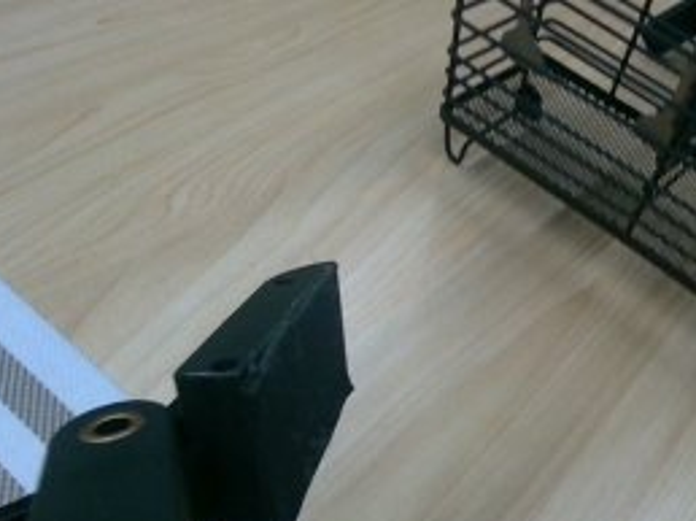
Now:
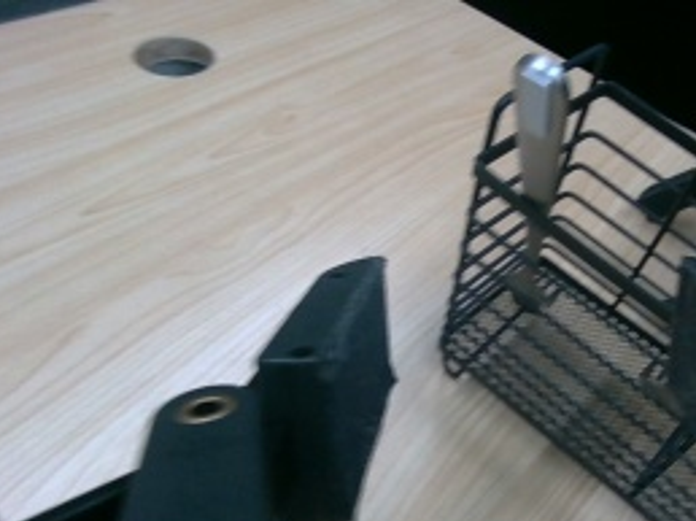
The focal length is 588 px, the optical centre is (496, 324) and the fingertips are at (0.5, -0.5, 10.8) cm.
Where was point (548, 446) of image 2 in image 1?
[554, 215]
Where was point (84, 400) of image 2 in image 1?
[104, 160]
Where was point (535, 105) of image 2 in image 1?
out of view
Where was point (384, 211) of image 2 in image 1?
[389, 36]
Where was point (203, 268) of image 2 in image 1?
[216, 69]
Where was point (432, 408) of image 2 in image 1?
[435, 185]
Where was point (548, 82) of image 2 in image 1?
out of view
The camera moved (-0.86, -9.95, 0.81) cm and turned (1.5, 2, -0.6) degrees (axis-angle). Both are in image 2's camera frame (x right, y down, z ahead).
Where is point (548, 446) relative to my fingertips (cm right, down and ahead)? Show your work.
Match in image 1: (554, 215)
Lens distortion: small
Without the rotation = (554, 215) rotated by (-1.5, -2, 0.6) degrees = (534, 232)
Disparity in y = 232 − 446 = -214 px
Pixels from centre = 232 − 324 = -92 px
Depth = (focal length × move down − pixels from centre × move ahead) ÷ disparity = (588 × (-9.95) − (-92) × 0.81) ÷ (-214) = (-5850.6 − (-74.52)) ÷ (-214) = -5776.08 ÷ (-214) = 27.0 cm
Right of the camera = (x − centre x) × depth ÷ focal length = (548 − 496) × 27.0 ÷ 588 = 2.4 cm
Down from the camera = (y − centre y) × depth ÷ focal length = (446 − 324) × 27.0 ÷ 588 = 5.6 cm
Offset = (right, down, depth) − fingertips = (2.4, 5.6, 27.0) − (0.5, -0.5, 10.8) = (1.9, 6.1, 16.2) cm
Between the fingers? no
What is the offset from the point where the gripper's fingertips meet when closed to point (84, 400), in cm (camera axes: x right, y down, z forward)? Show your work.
Match in image 1: (104, 160)
Lens distortion: small
Without the rotation = (104, 160) rotated by (-1.5, -2, 0.6) degrees = (78, 168)
Disparity in y = 168 − 400 = -232 px
Pixels from centre = 168 − 324 = -156 px
Depth = (focal length × move down − pixels from centre × move ahead) ÷ disparity = (588 × (-9.95) − (-156) × 0.81) ÷ (-232) = (-5850.6 − (-126.36)) ÷ (-232) = -5724.24 ÷ (-232) = 24.7 cm
Right of the camera ≈ -17.5 cm
Down from the camera ≈ 3.2 cm
Offset = (right, down, depth) − fingertips = (-17.5, 3.2, 24.7) − (0.5, -0.5, 10.8) = (-18.0, 3.7, 13.9) cm
Between the fingers? no
